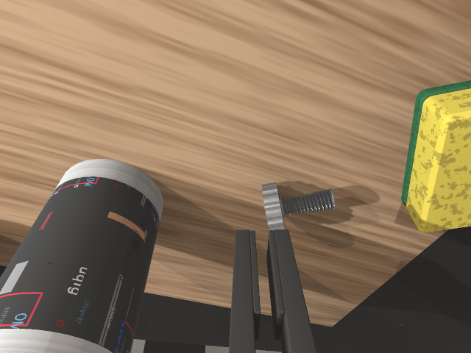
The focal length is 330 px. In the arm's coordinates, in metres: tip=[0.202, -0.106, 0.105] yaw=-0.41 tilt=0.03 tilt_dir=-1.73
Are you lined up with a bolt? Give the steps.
Bolt: pixel (293, 204)
Going straight down, the gripper lands at: (253, 158)
Error right in the image ~ 0.021 m
Error up in the image ~ -0.018 m
Image right, in the arm's axes = (cos(yaw), sin(yaw)) = (cos(-0.41), sin(-0.41)) = (0.917, -0.399)
Image up, in the arm's axes = (-sin(yaw), cos(yaw)) = (0.399, 0.917)
Move = error right * image right + error up * image up = 0.021 * (0.917, -0.399) + (-0.018) * (0.399, 0.917) = (0.012, -0.025) m
Goal = tip + move = (0.202, -0.106) + (0.012, -0.025) = (0.214, -0.131) m
Length of the move = sqrt(0.012**2 + (-0.025)**2) = 0.028 m
Lined up (within 0.02 m)? 0.028 >= 0.02, so no
